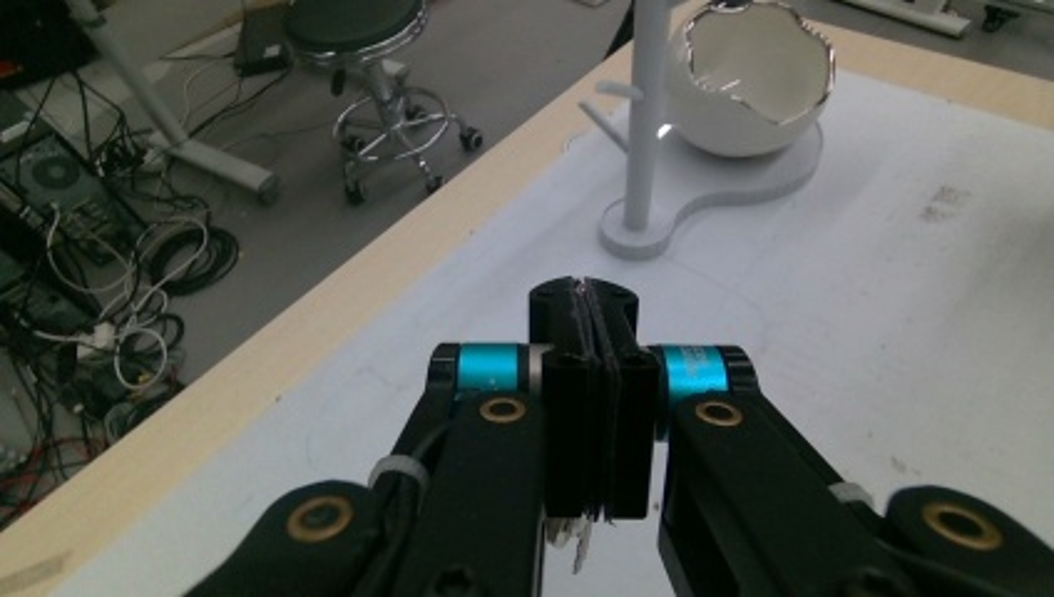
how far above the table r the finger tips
Approximately 23.8cm
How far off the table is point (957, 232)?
Approximately 0.0cm
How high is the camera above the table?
Approximately 33.5cm
